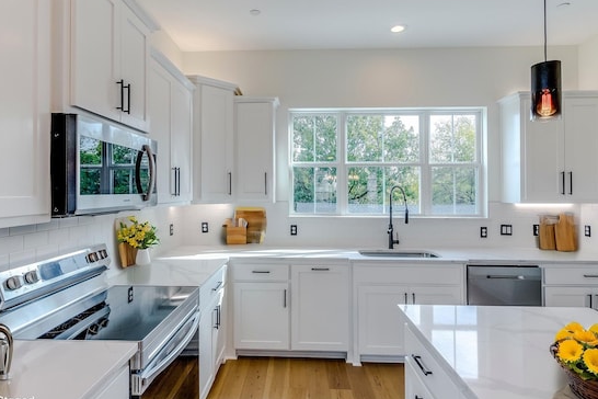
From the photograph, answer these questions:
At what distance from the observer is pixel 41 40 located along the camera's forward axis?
45.6 inches

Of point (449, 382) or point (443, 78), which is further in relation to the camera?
point (443, 78)

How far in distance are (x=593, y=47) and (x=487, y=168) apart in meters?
1.41

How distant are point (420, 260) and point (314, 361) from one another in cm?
124

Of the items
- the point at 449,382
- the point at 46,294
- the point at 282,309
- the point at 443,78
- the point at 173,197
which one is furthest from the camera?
the point at 443,78

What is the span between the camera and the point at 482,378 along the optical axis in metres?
1.07

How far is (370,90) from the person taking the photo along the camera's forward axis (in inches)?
138

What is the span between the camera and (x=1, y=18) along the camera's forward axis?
0.99 m

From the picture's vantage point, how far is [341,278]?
9.72 ft

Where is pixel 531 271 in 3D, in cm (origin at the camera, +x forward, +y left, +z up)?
(290, -187, -57)

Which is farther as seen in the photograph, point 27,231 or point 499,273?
point 499,273

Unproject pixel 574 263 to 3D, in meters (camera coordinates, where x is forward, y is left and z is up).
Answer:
(2.90, -2.20, -0.51)

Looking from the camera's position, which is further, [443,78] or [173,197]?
[443,78]

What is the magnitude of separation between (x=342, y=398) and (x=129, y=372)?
1745 mm

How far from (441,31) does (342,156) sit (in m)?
1.43

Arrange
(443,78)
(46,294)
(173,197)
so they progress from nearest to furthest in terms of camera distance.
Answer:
(46,294) → (173,197) → (443,78)

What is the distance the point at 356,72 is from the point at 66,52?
2781mm

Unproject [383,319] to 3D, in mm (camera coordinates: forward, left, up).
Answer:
(2934, -696, -988)

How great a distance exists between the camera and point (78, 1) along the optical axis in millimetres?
1292

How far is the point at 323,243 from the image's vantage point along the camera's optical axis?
3539 mm

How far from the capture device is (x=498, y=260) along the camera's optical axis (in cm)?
290

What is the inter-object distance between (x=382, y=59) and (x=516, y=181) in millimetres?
1700

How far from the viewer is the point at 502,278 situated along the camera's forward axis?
2.90 m
